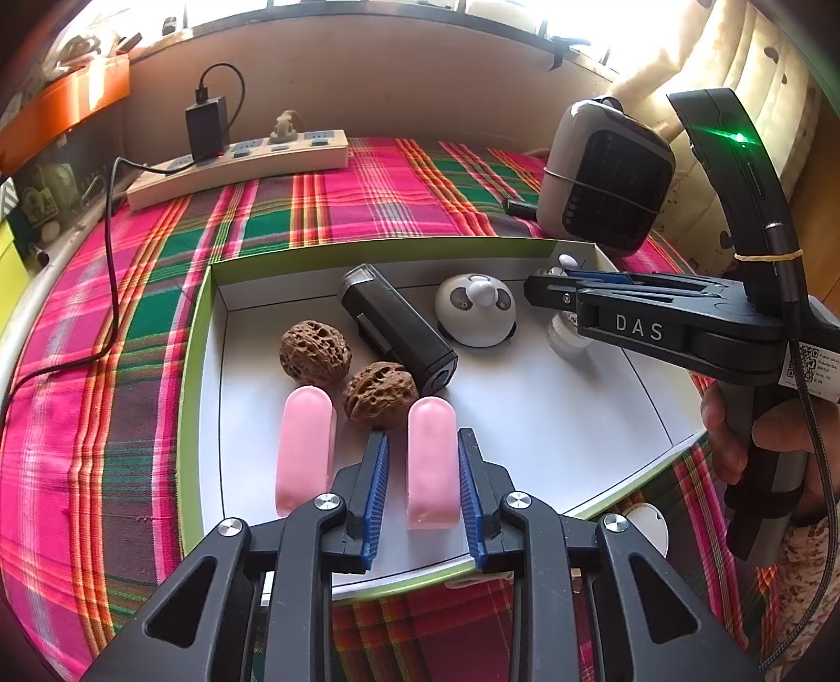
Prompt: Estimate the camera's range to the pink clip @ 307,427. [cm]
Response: Around 10.4 cm

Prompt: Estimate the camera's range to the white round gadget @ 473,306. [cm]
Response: Around 15.8 cm

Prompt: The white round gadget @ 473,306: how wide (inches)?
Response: Around 1.7 in

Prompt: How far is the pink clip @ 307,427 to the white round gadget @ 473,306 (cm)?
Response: Around 9.8 cm

